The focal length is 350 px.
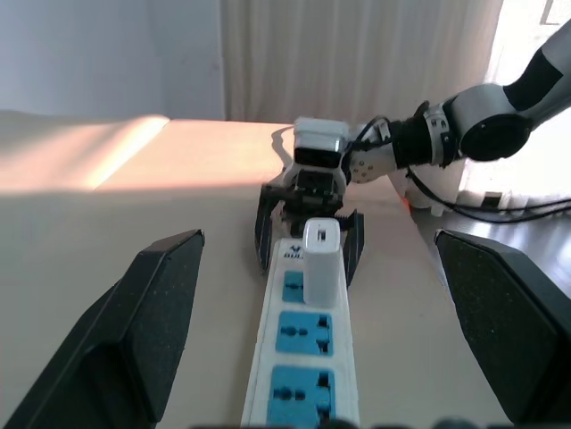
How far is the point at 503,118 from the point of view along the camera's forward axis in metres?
0.312

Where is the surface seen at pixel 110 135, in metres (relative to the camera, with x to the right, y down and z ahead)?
(-0.312, -0.146, 0.615)

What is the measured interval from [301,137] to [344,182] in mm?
66

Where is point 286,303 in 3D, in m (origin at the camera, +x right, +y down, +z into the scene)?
(0.000, 0.056, 0.230)

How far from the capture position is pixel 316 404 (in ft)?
0.572

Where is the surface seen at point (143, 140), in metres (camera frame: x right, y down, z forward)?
(-0.248, -0.133, 0.603)

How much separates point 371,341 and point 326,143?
0.162 meters

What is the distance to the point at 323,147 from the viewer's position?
29.9cm

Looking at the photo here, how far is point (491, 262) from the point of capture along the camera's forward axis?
0.077 m

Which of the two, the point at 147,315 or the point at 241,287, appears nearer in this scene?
the point at 147,315

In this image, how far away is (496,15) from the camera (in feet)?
4.169

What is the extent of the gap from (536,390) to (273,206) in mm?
275

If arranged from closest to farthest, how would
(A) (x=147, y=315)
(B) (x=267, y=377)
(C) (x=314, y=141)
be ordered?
1. (A) (x=147, y=315)
2. (B) (x=267, y=377)
3. (C) (x=314, y=141)

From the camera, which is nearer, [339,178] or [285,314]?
[285,314]

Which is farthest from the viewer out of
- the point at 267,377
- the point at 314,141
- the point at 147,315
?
the point at 314,141

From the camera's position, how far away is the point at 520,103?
31.6cm

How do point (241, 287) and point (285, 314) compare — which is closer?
point (285, 314)

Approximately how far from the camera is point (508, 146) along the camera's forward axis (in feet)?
1.082

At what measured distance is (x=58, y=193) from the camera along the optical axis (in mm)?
428

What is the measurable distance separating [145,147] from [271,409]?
50.7cm

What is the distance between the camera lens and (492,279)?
76 millimetres

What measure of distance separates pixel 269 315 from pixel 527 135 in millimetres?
290

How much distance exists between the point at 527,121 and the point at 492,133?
0.030 m
